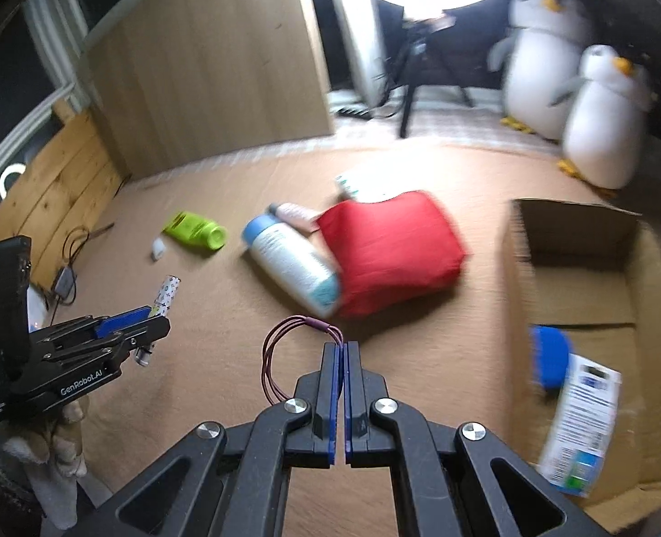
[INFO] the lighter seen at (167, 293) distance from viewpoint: 8 inches.
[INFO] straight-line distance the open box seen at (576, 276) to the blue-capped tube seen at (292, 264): 11 inches.
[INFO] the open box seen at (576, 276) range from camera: 7 inches.
